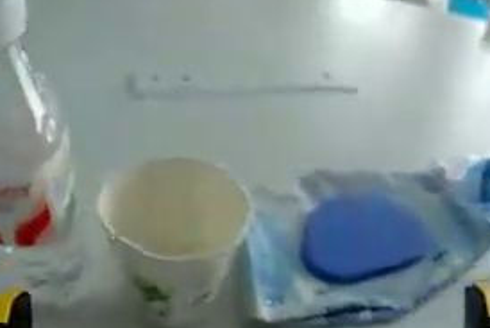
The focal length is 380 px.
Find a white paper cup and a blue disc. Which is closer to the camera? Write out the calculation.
White paper cup: at (174, 212), depth ~ 20.9 cm
Blue disc: at (362, 237), depth ~ 25.9 cm
Compare the depths: 20.9 < 25.9
Closer to the camera: white paper cup
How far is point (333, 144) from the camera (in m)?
0.378
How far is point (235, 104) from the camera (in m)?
0.418
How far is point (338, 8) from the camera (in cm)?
86.6
